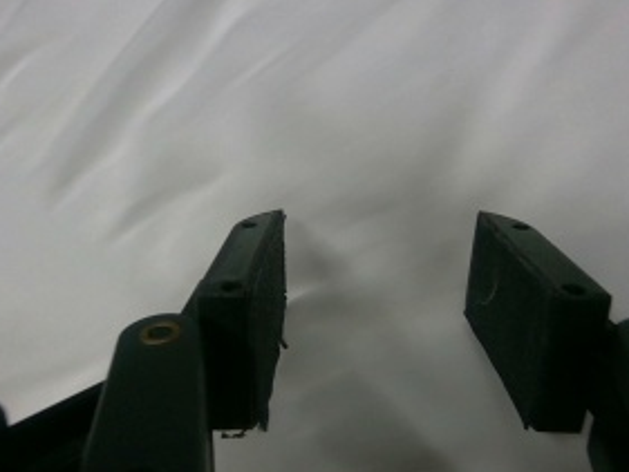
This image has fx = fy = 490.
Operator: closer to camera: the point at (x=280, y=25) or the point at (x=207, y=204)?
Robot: the point at (x=207, y=204)
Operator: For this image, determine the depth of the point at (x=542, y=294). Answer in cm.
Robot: 7.2 cm
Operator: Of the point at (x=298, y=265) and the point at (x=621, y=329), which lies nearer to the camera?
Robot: the point at (x=621, y=329)
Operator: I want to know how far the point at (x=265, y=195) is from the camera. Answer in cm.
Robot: 17.0 cm
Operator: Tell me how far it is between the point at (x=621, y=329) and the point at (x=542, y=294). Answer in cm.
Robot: 1.1 cm
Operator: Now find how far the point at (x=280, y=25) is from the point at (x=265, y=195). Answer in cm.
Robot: 7.8 cm
